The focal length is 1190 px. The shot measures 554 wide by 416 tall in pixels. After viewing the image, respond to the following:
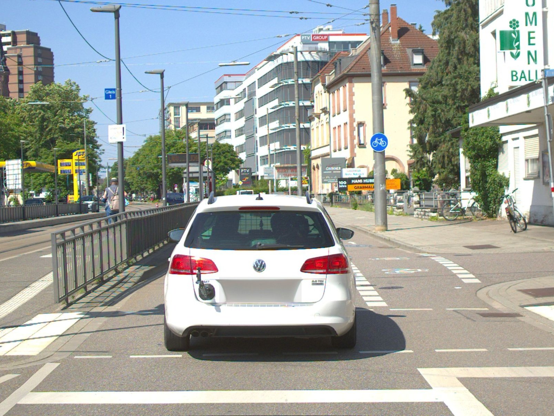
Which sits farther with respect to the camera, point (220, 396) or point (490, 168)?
point (490, 168)

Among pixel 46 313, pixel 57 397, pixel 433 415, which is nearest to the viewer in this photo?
pixel 433 415

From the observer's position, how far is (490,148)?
42.9 metres

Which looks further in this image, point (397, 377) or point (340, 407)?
point (397, 377)

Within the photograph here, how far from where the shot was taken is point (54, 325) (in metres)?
13.0

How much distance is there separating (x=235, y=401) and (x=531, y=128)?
30.8 meters

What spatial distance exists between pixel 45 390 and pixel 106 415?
1.13 metres

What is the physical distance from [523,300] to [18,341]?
677 centimetres

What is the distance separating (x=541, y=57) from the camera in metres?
34.7

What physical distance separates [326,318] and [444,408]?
1736mm

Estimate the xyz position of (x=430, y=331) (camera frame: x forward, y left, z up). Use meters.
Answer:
(12.51, -1.62, -1.29)

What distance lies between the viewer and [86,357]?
10.9 meters

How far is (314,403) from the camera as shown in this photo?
27.5 ft

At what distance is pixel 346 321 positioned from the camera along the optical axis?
31.9ft

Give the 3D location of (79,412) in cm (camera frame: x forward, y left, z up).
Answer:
(810, 135, -138)

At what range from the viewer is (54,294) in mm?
16713

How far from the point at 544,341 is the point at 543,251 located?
45.0 ft

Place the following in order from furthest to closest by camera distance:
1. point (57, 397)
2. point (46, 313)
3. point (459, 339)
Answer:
point (46, 313) > point (459, 339) > point (57, 397)

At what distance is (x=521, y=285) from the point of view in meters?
17.3

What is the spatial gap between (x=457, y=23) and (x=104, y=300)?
5220 centimetres

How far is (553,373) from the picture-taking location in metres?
9.65

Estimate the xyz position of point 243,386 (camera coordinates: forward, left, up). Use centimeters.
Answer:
(912, 26, -136)

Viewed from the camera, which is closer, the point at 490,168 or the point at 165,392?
the point at 165,392
